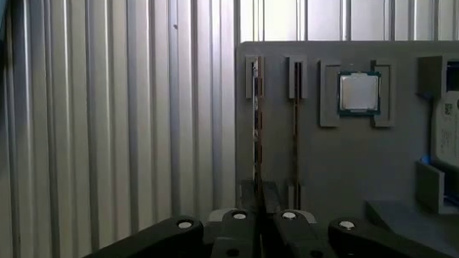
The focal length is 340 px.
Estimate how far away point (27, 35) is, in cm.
31.3
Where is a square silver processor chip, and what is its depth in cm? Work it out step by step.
Pixel: (360, 87)
Edge pixels: (359, 72), (359, 114)
Size in the image = 114 - 72 = 42 px
Actual size ≈ 3.6 cm
Distance from the camera = focal length × actual size / size in the image = 340 × 3.6 / 42 = 29.1 cm
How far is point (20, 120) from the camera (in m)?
0.317
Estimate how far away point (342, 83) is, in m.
0.284
